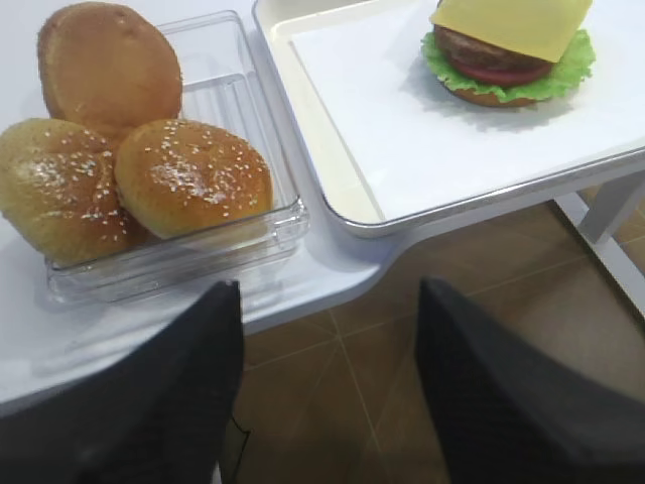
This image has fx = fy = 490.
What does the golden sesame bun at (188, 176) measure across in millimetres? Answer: 85 mm
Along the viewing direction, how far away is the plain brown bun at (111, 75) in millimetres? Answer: 316 mm
